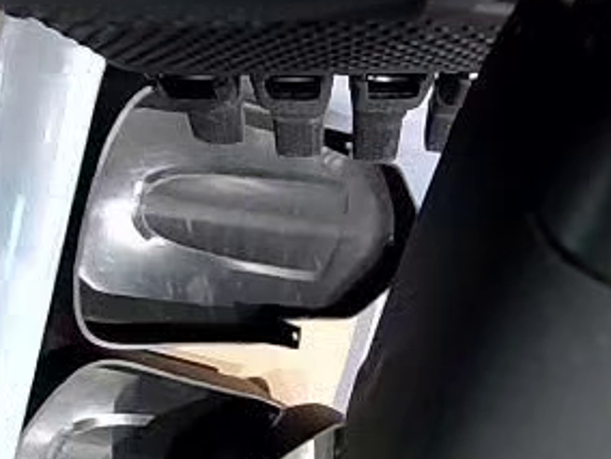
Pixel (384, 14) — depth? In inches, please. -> 2.5 inches
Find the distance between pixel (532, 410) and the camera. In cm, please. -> 6.4 centimetres
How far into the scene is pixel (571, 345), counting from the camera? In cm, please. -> 6.0 centimetres
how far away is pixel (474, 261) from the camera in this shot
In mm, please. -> 66 millimetres
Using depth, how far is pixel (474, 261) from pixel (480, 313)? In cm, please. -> 0.5 centimetres
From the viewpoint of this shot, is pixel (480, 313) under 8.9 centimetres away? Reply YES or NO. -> YES
